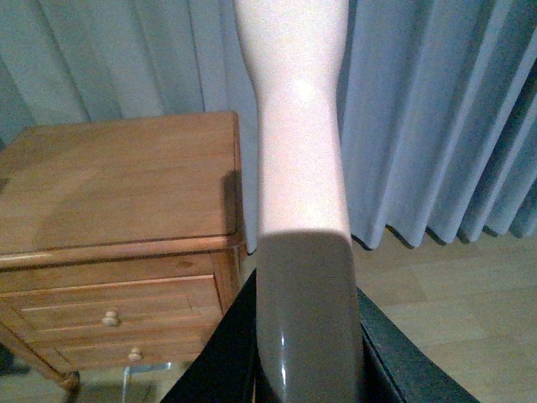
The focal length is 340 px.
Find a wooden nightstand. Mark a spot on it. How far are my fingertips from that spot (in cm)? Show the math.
Where the fingertips would meet: pixel (294, 280), depth ≈ 10.0 cm
Wooden nightstand: pixel (122, 211), depth ≈ 50.3 cm
Ahead = object depth − fingertip depth = 50.3 − 10.0 = 40.3 cm
Right of the fingertips ≈ -22.9 cm
Down from the fingertips ≈ -1.2 cm
Straight-line distance = √(ahead² + right² + down²) = √(40.3² + (-22.9)² + (-1.2)²) = 46.4 cm
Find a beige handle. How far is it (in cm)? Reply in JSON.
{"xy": [111, 321], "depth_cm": 57.2}
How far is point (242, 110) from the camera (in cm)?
79.1
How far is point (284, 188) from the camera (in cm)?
8.1
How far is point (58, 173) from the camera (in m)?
0.594
